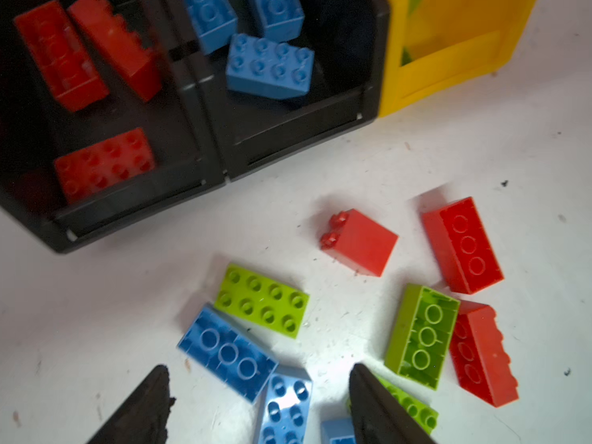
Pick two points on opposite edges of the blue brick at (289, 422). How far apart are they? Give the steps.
Physical size ≈ 3.0 cm
Opposite edges: (262, 418), (306, 425)
Size in pixels = √((306 − 262)² + (425 − 418)²) = 45 px
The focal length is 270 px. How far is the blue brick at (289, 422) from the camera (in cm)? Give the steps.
Depth = focal length × physical size ÷ size in pixels = 270 × 3.0 ÷ 45 = 18.0 cm
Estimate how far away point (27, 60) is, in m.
0.21
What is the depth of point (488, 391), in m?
0.19
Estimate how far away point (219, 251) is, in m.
0.21
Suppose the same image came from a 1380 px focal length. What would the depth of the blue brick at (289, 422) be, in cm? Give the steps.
Depth = focal length × physical size ÷ size in pixels = 1380 × 3.0 ÷ 45 = 92.0 cm
